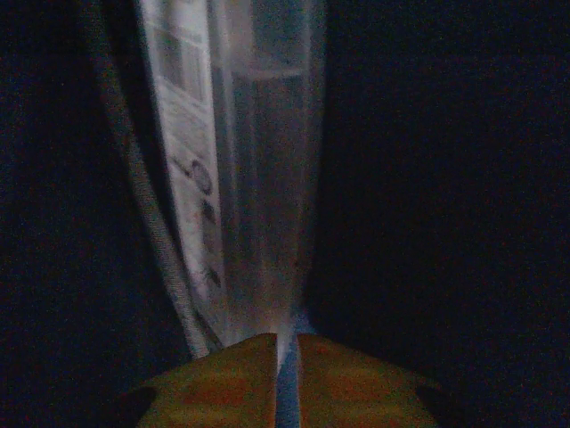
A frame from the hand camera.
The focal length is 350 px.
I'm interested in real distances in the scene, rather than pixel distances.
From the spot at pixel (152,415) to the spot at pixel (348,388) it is 35 millimetres.
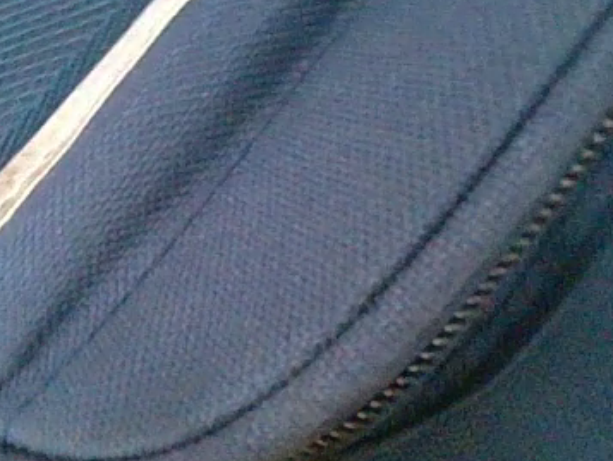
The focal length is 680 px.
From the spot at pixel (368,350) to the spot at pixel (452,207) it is 17 millimetres.
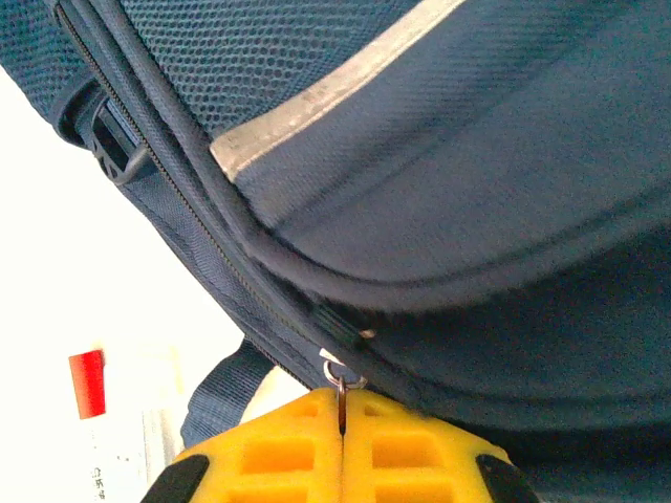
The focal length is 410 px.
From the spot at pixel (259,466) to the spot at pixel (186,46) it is 86 millimetres.
